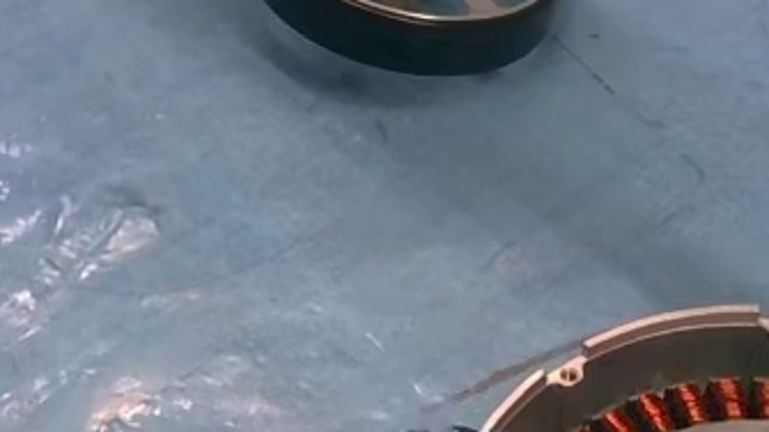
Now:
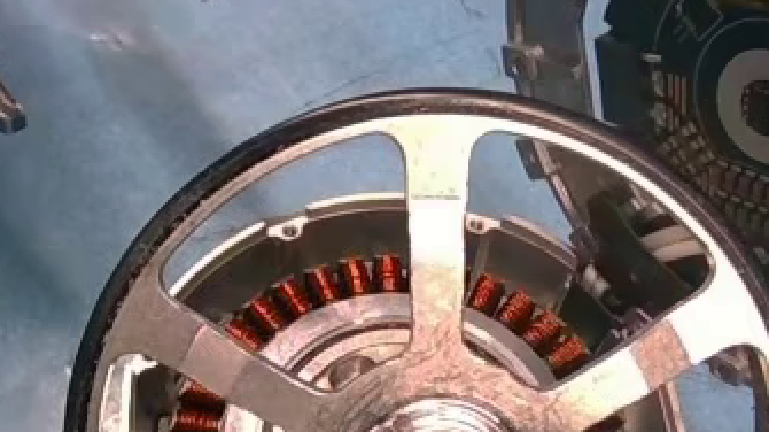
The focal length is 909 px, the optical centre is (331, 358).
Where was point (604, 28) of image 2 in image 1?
out of view
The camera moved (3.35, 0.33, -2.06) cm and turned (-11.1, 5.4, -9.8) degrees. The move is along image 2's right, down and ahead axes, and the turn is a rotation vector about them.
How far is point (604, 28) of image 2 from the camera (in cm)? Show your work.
In image 1: out of view, so can't triangulate
Estimated depth ≈ 13.8 cm
